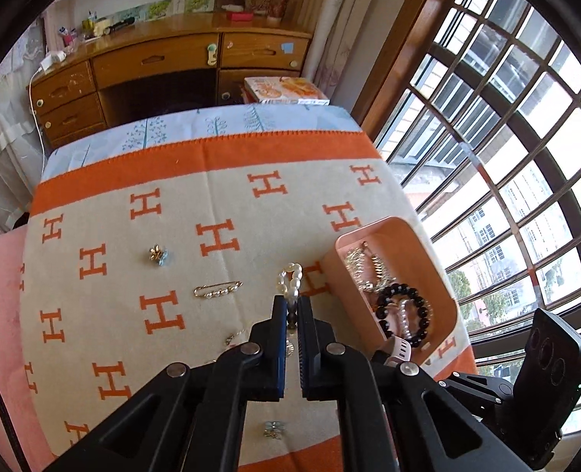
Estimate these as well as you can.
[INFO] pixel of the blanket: (x=219, y=297)
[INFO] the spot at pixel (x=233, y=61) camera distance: 69 centimeters
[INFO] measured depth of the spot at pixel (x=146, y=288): 23 centimeters
